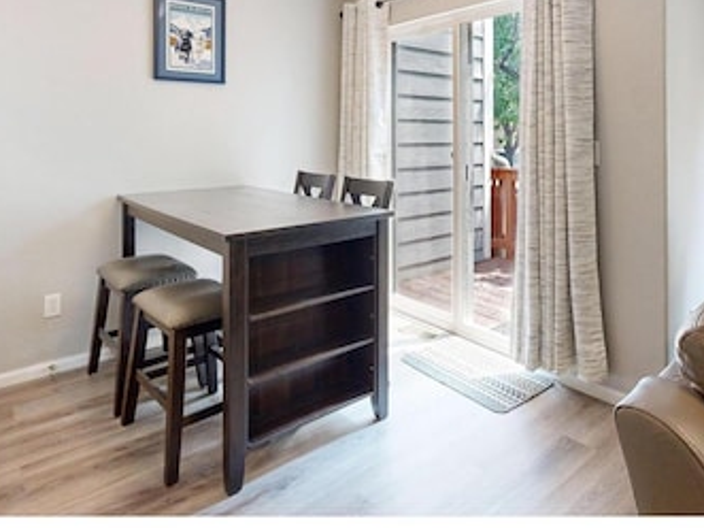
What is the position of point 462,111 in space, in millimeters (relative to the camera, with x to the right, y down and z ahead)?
(682, -930, 3146)

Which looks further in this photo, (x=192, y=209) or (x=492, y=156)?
(x=492, y=156)

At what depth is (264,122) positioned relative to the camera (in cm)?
359

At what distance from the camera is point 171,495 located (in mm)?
2088

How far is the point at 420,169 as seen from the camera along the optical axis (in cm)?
357

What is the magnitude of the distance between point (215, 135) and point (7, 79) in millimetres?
1058

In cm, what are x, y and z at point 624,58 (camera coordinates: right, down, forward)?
(121, -91, 219)

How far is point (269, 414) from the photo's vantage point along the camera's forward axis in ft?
7.36

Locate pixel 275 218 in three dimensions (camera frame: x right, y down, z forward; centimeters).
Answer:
(-29, -20, 225)

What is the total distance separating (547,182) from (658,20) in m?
0.84

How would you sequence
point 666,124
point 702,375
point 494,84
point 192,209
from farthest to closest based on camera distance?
point 494,84
point 192,209
point 666,124
point 702,375

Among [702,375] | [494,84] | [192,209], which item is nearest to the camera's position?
[702,375]

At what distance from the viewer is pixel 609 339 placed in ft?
8.15

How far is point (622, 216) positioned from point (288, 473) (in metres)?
1.75

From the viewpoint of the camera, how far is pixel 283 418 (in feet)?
7.43

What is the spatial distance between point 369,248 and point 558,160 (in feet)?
3.21

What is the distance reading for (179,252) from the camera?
3382 millimetres

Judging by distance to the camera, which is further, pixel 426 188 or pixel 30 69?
pixel 426 188

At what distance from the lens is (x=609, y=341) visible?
8.15ft

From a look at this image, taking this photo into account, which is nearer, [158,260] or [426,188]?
[158,260]

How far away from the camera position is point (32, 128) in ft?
9.40

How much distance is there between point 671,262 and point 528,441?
970 millimetres

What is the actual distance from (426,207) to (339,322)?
143 centimetres
